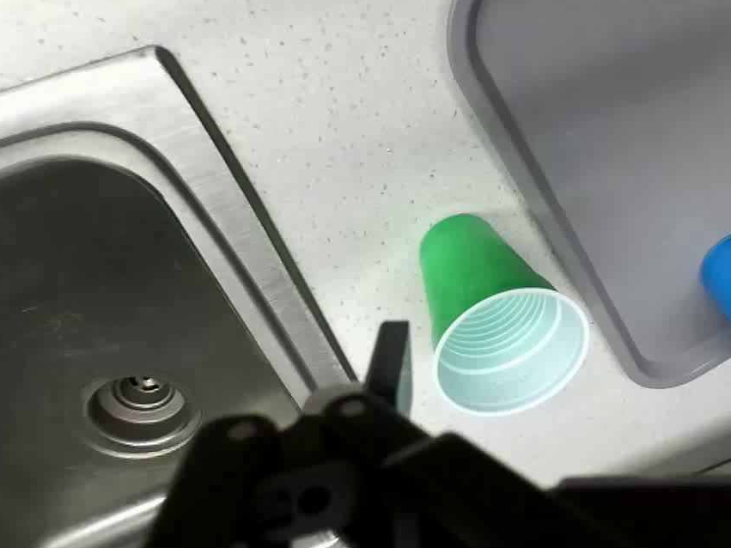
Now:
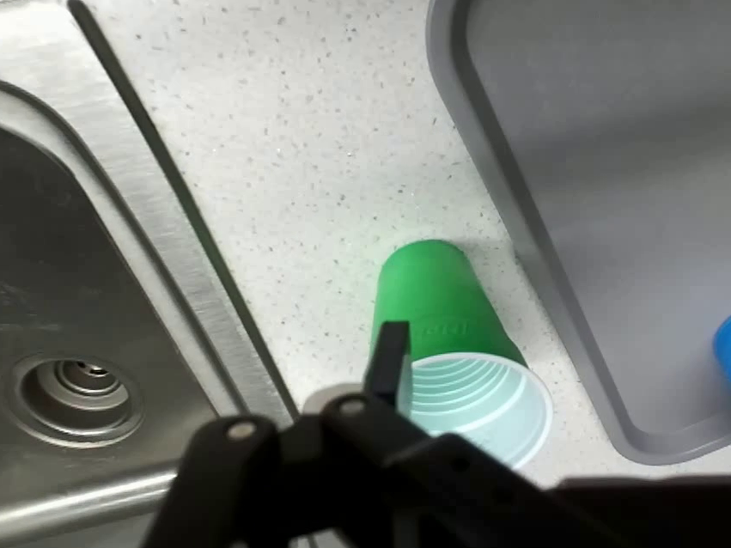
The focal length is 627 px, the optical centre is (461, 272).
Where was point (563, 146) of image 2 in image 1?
[561, 121]
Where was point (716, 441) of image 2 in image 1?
[714, 359]
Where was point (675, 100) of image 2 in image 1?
[646, 72]
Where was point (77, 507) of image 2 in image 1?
[150, 512]
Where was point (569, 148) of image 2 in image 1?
[566, 121]
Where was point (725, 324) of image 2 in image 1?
[708, 255]
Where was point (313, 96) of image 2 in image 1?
[356, 105]
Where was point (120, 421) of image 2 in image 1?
[180, 427]
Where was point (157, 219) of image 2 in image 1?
[235, 225]
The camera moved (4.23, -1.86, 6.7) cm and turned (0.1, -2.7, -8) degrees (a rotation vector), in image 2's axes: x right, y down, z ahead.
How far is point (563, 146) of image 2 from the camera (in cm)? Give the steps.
In image 1: (561, 121)
Lens distortion: small
Corrected for the turn = (561, 121) rotated by (-0.1, 2.7, 8) degrees = (612, 138)
Shift in x = 612 − 563 = 49 px
Pixels from centre = 612 − 461 = 151 px
Depth = (focal length × move right − pixels from centre × move ahead) / shift = (627 × 4.23 − 151 × 6.7) / 49 = (2652.21 − 1011.7) / 49 = 1640.51 / 49 = 33.5 cm
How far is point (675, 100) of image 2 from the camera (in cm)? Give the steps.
In image 1: (646, 72)
Lens distortion: small
Corrected for the turn = (646, 72) rotated by (-0.1, 2.7, 8) degrees = (705, 100)
Shift in x = 705 − 675 = 30 px
Pixels from centre = 705 − 461 = 244 px
Depth = (focal length × move right − pixels from centre × move ahead) / shift = (627 × 4.23 − 244 × 6.7) / 30 = (2652.21 − 1634.8) / 30 = 1017.41 / 30 = 33.9 cm
